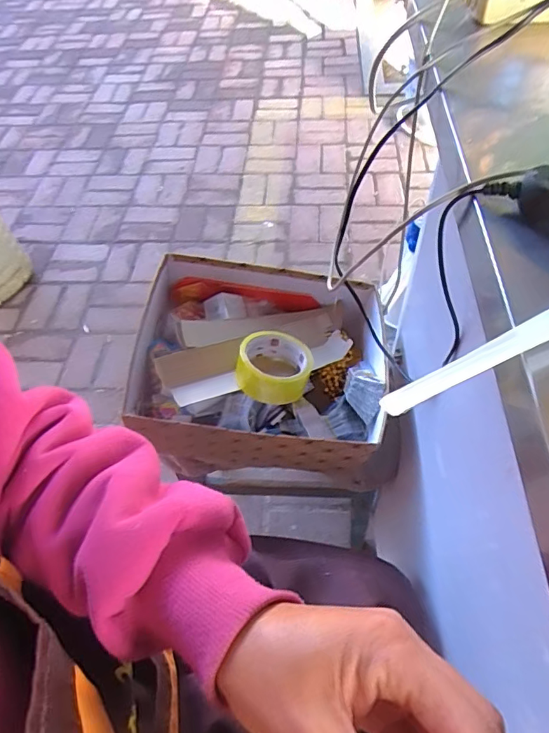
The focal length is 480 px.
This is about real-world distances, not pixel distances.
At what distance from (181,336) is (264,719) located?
1.593ft

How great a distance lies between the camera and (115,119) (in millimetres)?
1978

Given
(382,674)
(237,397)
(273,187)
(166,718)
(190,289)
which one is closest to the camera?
(382,674)

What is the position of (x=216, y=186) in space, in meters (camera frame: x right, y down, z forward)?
(-0.197, -0.611, 1.638)

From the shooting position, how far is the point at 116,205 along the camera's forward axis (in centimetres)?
165.9

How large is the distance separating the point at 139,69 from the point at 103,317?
4.657 feet

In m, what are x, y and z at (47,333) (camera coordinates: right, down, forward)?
(-0.640, -0.092, 1.361)

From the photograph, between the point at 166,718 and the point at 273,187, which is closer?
the point at 166,718

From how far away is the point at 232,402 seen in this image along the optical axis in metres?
0.570

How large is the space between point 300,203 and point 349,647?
58.15 inches

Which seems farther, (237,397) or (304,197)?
(304,197)

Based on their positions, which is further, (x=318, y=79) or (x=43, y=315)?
(x=318, y=79)

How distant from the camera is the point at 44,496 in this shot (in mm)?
276

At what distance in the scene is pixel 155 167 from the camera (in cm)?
172.7

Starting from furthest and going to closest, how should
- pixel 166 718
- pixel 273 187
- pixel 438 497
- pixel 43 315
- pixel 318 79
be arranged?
1. pixel 318 79
2. pixel 273 187
3. pixel 43 315
4. pixel 438 497
5. pixel 166 718

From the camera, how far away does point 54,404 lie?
323 millimetres

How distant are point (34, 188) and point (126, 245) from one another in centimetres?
53.1

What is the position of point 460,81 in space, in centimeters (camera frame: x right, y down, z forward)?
(17.3, -26.3, 44.8)

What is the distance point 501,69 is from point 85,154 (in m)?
1.804

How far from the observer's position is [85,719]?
0.219 m

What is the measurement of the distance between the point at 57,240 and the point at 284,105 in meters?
0.958

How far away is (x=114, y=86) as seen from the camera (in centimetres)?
213.6

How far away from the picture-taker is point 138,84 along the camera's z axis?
2116 mm
